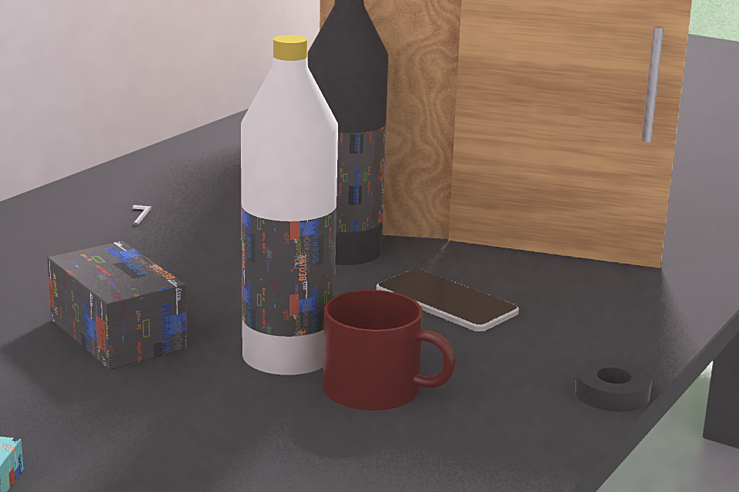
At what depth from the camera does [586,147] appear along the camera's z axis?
59.78 inches

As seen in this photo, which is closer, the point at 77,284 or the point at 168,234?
the point at 77,284

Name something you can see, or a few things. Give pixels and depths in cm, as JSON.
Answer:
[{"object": "phone", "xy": [451, 300], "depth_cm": 143.3}, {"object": "box", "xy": [118, 304], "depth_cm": 126.4}]

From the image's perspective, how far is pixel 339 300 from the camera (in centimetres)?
126.2

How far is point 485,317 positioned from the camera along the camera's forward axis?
139.5cm

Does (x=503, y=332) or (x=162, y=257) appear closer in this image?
(x=503, y=332)

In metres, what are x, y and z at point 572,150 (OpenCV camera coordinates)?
(0.226, -0.107, 1.524)

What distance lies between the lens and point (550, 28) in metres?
1.482

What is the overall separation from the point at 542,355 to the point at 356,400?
21.6 centimetres

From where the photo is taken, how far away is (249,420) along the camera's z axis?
3.944 ft

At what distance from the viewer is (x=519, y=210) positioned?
1567 mm

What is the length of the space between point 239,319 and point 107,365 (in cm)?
16.2

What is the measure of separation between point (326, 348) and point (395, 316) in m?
0.082

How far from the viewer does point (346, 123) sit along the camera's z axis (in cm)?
147.1

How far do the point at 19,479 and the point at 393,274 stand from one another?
0.537 meters

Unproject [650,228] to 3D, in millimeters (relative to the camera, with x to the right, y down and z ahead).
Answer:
(315, -19, 1532)

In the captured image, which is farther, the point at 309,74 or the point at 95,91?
the point at 95,91

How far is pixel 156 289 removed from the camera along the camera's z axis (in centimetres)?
128.8
